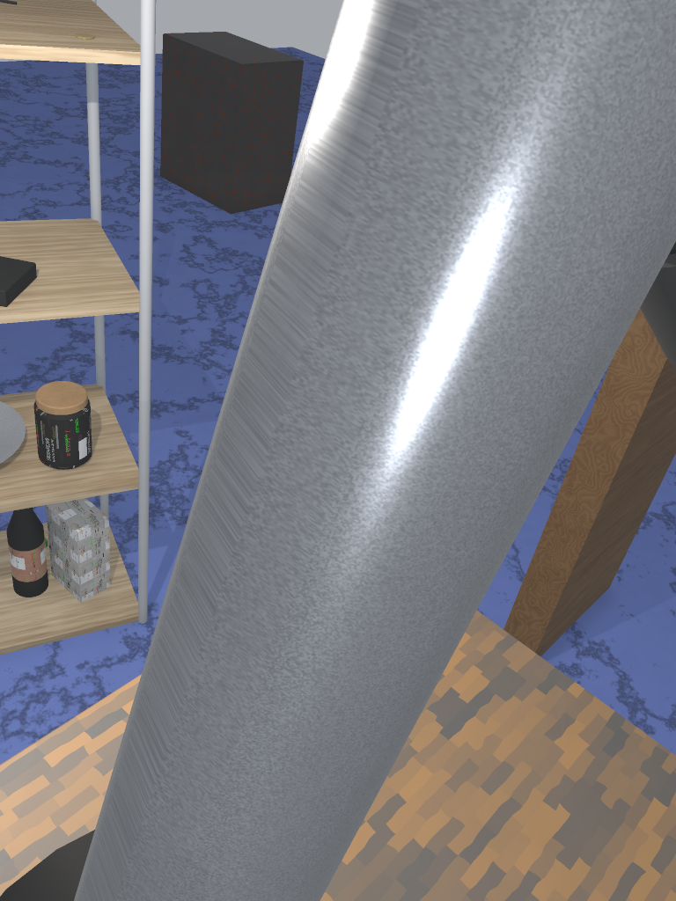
Question: Is point column 583, row 418 more in the foreground than point column 493, row 362? (Y/N)
Answer: N

Question: From the camera's viewpoint, is point column 540, row 406 closer in than point column 56, row 709? (Y/N)
Answer: Y

Question: Distance of point column 583, row 418 relative to point column 56, row 709? (Unit: mm) Reply in plain English.
Answer: Best guess: 1572 millimeters.

Question: So how far is point column 253, row 795 from point column 493, row 362? (Unit: mm) Reply in plain English.
Answer: About 99 millimeters apart.

Question: Need the camera-distance difference: point column 519, row 628 minus point column 283, row 336. (Unit: mm) Reply in plain English.
Answer: About 1367 millimeters further away.

Question: What's the depth of point column 253, row 795 in this frame? (Unit: mm) Reply in plain English.
Answer: Close to 159 millimeters.

Question: How far apart are point column 540, row 406 and point column 519, row 628 in real space, point to point? (Unit: mm) Reply in plain English.
Answer: I get 1443 millimeters.

